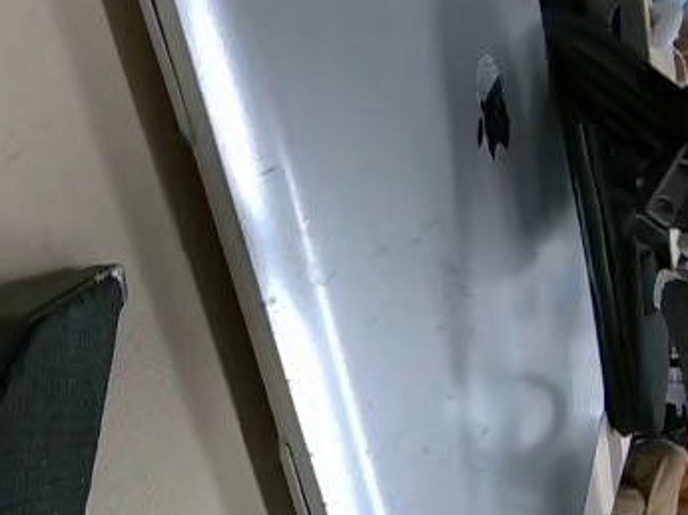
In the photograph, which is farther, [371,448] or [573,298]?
[573,298]

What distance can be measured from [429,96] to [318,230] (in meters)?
0.060

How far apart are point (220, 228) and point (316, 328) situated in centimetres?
2.4

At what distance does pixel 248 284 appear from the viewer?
0.109 meters

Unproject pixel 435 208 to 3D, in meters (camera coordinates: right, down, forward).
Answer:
(0.019, -0.010, 0.165)

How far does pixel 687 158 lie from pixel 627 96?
2.14 inches

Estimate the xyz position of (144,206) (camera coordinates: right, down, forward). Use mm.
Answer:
(-27, -7, 107)

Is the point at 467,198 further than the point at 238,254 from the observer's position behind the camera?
Yes

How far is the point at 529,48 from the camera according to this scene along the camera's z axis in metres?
0.260

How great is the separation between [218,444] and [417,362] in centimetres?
4.6

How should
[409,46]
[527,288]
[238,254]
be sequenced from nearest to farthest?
[238,254] → [409,46] → [527,288]

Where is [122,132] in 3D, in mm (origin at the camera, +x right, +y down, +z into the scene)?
(-30, -17, 104)

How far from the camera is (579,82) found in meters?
0.309

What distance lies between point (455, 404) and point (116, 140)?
0.317 feet

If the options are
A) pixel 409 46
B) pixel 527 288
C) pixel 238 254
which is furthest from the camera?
pixel 527 288

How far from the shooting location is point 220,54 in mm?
101

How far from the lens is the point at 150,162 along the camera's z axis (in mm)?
105

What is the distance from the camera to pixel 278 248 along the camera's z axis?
112 mm

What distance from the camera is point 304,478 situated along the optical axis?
0.125 m

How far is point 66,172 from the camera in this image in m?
0.096

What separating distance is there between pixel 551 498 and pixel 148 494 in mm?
181

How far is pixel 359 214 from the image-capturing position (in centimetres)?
13.1

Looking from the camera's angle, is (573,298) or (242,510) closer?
(242,510)
